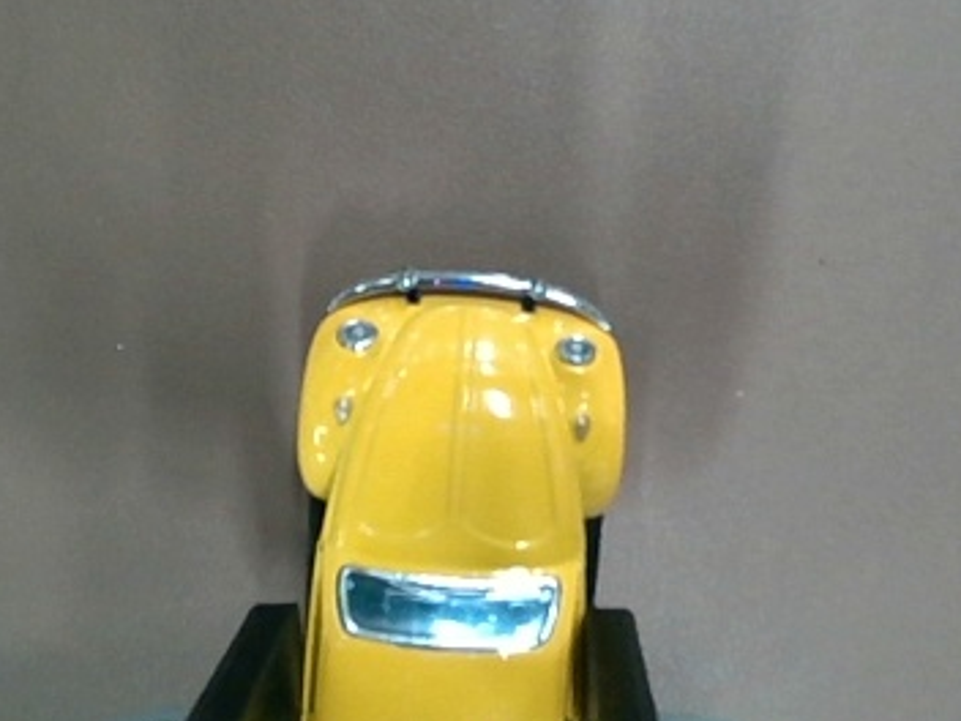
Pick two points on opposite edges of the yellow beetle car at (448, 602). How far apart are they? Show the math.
Physical size ≈ 3.8 cm
Edges: (308, 599), (584, 605)
Size in the image = √((584 - 308)² + (605 - 599)²) = 276 px
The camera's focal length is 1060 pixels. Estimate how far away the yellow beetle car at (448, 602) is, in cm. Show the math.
Depth = focal length × physical size / size in the image = 1060 × 3.8 / 276 = 14.6 cm
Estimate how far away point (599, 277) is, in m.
0.167
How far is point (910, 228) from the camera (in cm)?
16.8
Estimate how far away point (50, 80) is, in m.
0.158
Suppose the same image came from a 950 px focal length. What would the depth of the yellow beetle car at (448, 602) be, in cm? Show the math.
Depth = focal length × physical size / size in the image = 950 × 3.8 / 276 = 13.1 cm
